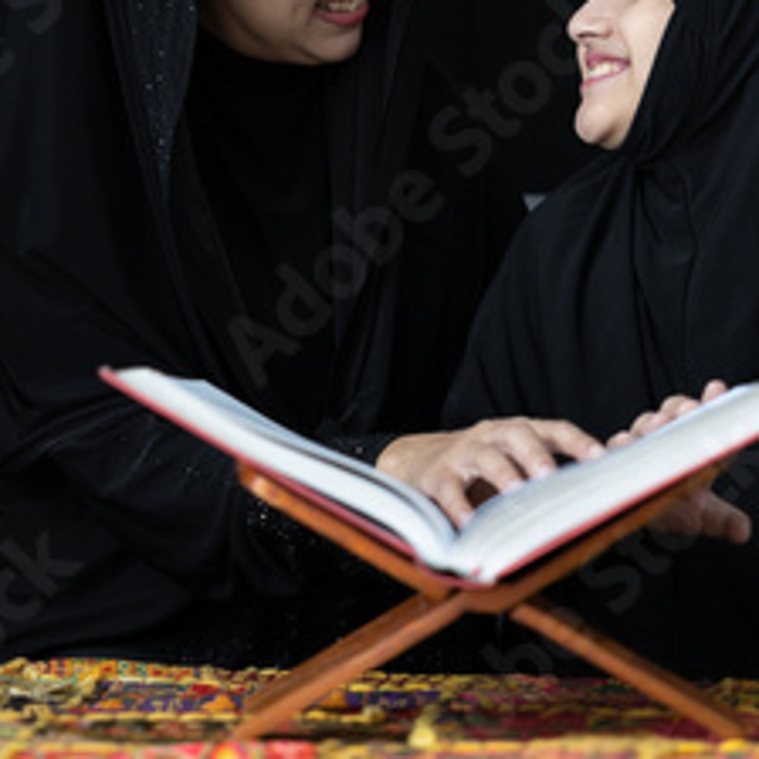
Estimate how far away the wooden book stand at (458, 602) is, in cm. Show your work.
Edges: (233, 730), (744, 730)
Real size ≈ 27.5 cm
Size in pixels = 744 - 233 = 511 px
Focal length ≈ 4120 px
Distance = focal length * real size / size in pixels = 4120 * 27.5 / 511 = 221.7 cm
